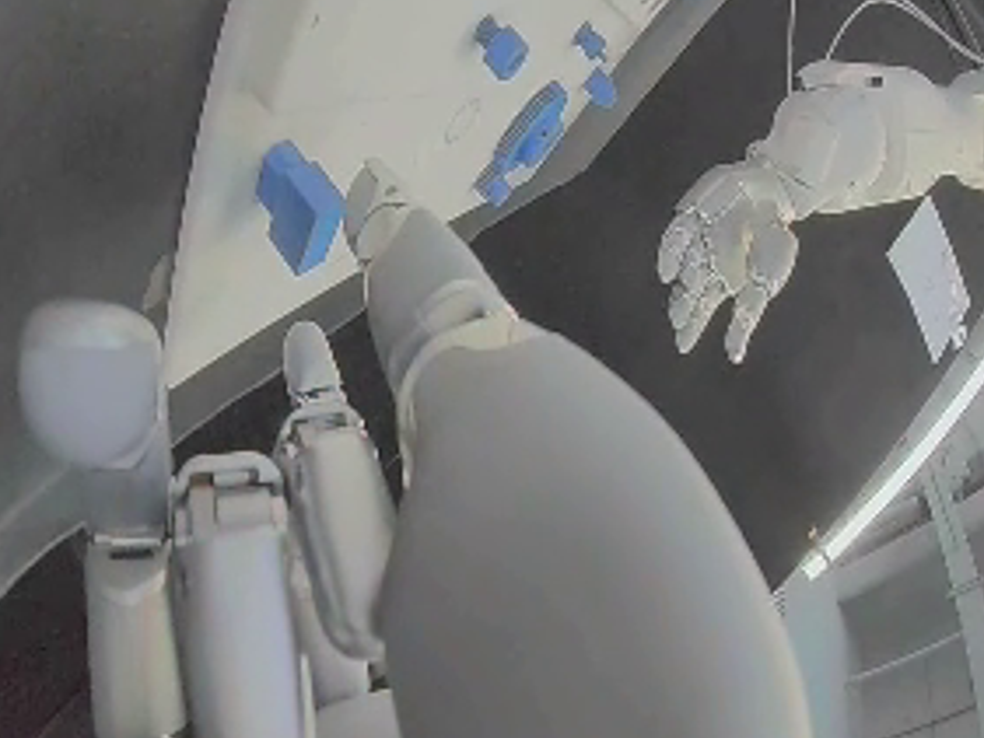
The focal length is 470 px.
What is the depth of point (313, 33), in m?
0.080
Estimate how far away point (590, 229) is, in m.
1.018
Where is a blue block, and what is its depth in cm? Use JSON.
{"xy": [306, 204], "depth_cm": 11.2}
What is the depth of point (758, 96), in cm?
64.6
